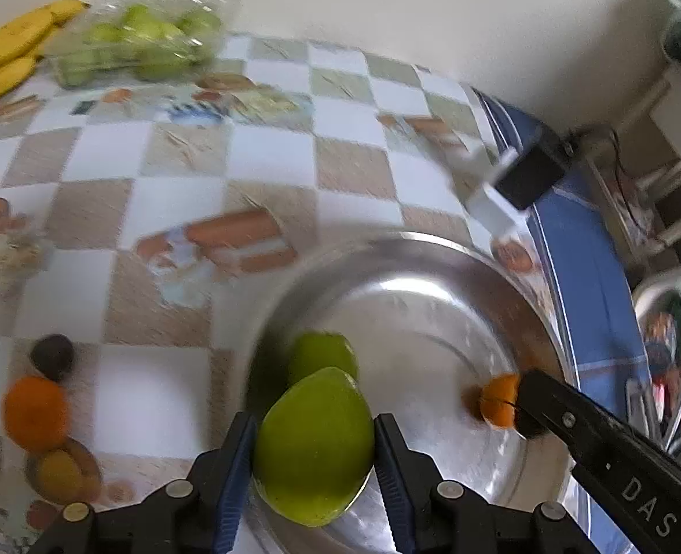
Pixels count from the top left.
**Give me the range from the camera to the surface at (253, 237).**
About 22.6 cm.

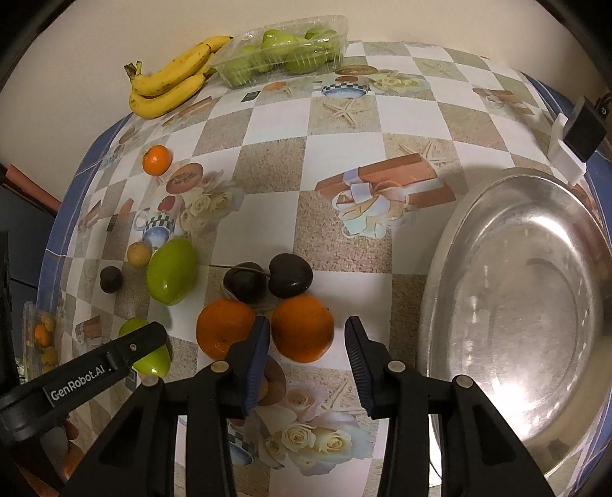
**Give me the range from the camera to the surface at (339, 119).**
About 18.8 cm.

